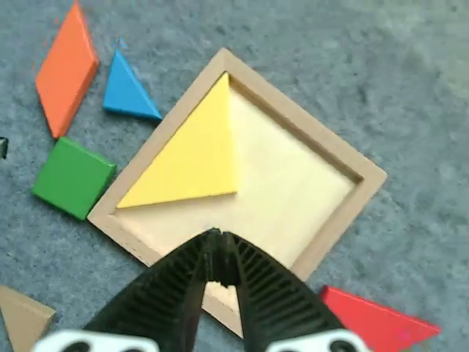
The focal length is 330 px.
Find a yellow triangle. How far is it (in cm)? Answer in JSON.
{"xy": [194, 158], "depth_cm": 18.3}
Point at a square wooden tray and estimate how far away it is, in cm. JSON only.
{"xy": [300, 121], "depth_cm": 18.4}
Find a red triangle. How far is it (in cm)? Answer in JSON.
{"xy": [374, 323], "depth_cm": 18.2}
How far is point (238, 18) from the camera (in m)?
0.19
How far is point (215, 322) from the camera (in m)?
0.19
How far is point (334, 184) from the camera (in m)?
0.19
